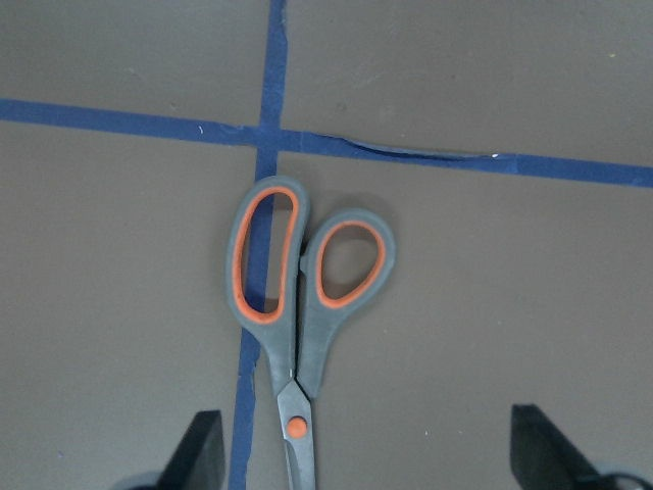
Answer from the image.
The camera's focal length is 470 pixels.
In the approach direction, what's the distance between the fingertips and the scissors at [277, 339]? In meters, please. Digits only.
0.062

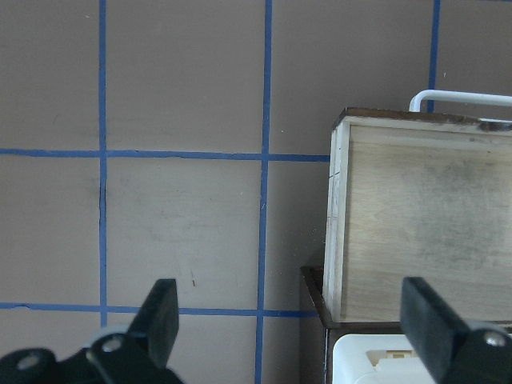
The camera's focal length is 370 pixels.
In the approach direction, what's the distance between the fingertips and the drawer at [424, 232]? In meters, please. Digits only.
0.277

